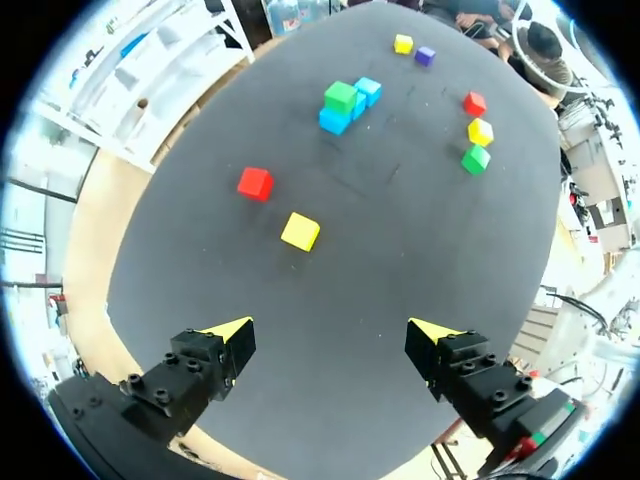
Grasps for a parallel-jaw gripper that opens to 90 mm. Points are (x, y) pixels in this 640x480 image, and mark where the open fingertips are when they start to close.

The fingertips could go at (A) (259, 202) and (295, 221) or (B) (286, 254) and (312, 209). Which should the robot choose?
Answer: B

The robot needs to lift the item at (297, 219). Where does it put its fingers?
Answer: [[283, 225], [323, 243]]

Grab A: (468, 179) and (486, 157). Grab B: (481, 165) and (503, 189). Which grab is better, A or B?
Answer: A

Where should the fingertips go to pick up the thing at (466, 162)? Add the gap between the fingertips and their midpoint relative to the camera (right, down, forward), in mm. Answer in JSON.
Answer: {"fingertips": [[459, 149], [484, 173]], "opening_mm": 52, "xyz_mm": [210, -122, 239]}

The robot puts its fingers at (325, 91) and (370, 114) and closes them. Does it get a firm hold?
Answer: Yes

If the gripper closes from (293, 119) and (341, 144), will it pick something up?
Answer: No

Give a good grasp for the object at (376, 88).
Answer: [[322, 95], [366, 115]]

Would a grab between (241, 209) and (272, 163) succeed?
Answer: Yes

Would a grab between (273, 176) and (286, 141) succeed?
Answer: No

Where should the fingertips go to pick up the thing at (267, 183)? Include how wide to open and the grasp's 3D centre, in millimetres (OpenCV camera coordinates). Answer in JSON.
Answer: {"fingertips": [[252, 207], [266, 168]], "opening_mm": 53, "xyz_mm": [-88, -71, 247]}

